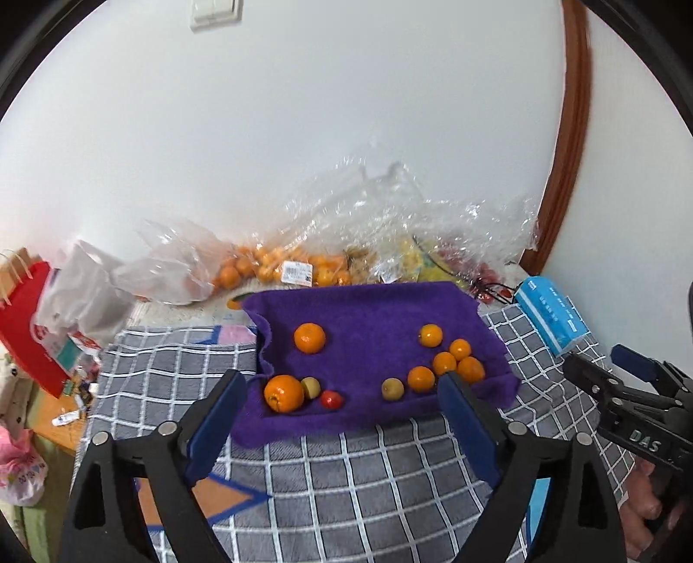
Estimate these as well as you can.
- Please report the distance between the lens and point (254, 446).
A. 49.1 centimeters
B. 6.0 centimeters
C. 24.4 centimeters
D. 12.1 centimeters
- C
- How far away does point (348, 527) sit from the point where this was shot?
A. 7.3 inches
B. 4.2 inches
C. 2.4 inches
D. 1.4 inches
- A
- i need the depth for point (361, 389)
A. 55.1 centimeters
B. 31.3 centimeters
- B
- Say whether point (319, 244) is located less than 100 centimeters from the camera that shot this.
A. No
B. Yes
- B
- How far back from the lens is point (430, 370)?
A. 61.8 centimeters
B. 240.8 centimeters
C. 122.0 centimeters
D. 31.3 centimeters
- D
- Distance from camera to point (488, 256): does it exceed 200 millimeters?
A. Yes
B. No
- A
